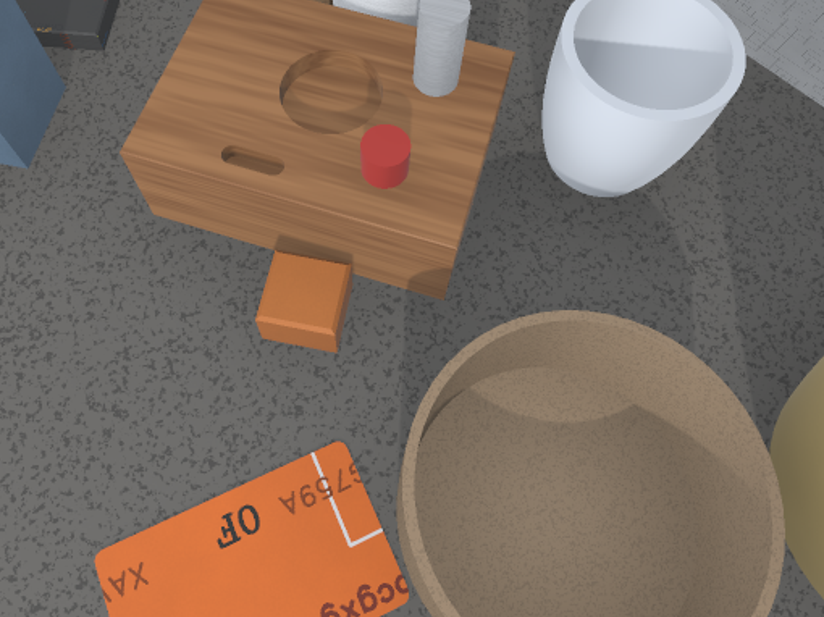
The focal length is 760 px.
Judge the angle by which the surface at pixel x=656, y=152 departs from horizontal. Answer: 87°.
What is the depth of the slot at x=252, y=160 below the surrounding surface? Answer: 0.7 centimetres.
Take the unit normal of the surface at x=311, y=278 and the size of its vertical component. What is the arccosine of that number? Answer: 0°.
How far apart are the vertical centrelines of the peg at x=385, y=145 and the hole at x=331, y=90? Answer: 3.6 centimetres.
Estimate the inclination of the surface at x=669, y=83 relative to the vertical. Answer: 8°.
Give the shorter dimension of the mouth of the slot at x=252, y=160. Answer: 0.7 centimetres.
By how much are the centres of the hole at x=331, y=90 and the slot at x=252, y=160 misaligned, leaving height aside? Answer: 3.8 centimetres.
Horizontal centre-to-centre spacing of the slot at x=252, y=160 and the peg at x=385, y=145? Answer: 4.4 centimetres.
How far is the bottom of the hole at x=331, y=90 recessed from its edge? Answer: 0.9 centimetres.
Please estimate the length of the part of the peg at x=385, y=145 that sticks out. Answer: 1.4 centimetres.
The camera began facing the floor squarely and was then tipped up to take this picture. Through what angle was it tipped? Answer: 21°.
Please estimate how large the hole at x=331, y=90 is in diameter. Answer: 3.6 centimetres.
